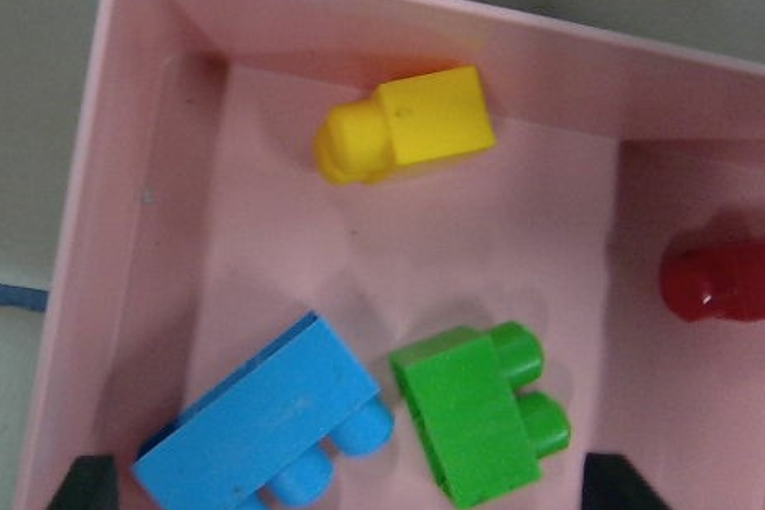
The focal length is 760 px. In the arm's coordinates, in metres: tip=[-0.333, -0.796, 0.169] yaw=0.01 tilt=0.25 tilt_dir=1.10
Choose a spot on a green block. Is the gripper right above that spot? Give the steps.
Green block: at (486, 435)
Spot straight below the gripper: (291, 378)
Offset right in the image ≈ 0.077 m
Offset up in the image ≈ -0.024 m
Image right, in the arm's axes = (cos(yaw), sin(yaw)) = (cos(0.01), sin(0.01)) = (1.000, 0.010)
Image up, in the arm's axes = (-sin(yaw), cos(yaw)) = (-0.010, 1.000)
Move = offset right × image right + offset up × image up = 0.077 × (1.000, 0.010) + (-0.024) × (-0.010, 1.000) = (0.077, -0.023) m
Target = tip + move = (-0.333, -0.796) + (0.077, -0.023) = (-0.256, -0.819) m
Length of the move = √(0.077² + (-0.023)²) = 0.080 m
Lined up (within 0.02 m)? 0.080 ≥ 0.02, so no
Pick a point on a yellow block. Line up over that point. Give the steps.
Yellow block: at (431, 115)
Spot straight below the gripper: (291, 378)
Offset right in the image ≈ 0.053 m
Offset up in the image ≈ 0.098 m
Image right, in the arm's axes = (cos(yaw), sin(yaw)) = (cos(0.01), sin(0.01)) = (1.000, 0.010)
Image up, in the arm's axes = (-sin(yaw), cos(yaw)) = (-0.010, 1.000)
Move = offset right × image right + offset up × image up = 0.053 × (1.000, 0.010) + 0.098 × (-0.010, 1.000) = (0.052, 0.099) m
Target = tip + move = (-0.333, -0.796) + (0.052, 0.099) = (-0.281, -0.697) m
Length of the move = √(0.052² + 0.099²) = 0.112 m
Already lined up (within 0.02 m)? 0.112 ≥ 0.02, so no
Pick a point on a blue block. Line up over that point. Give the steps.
Blue block: at (249, 436)
Spot straight below the gripper: (291, 378)
Offset right in the image ≈ -0.016 m
Offset up in the image ≈ -0.021 m
Image right, in the arm's axes = (cos(yaw), sin(yaw)) = (cos(0.01), sin(0.01)) = (1.000, 0.010)
Image up, in the arm's axes = (-sin(yaw), cos(yaw)) = (-0.010, 1.000)
Move = offset right × image right + offset up × image up = -0.016 × (1.000, 0.010) + (-0.021) × (-0.010, 1.000) = (-0.016, -0.021) m
Target = tip + move = (-0.333, -0.796) + (-0.016, -0.021) = (-0.349, -0.817) m
Length of the move = √((-0.016)² + (-0.021)²) = 0.026 m
Already lined up (within 0.02 m)? 0.026 ≥ 0.02, so no
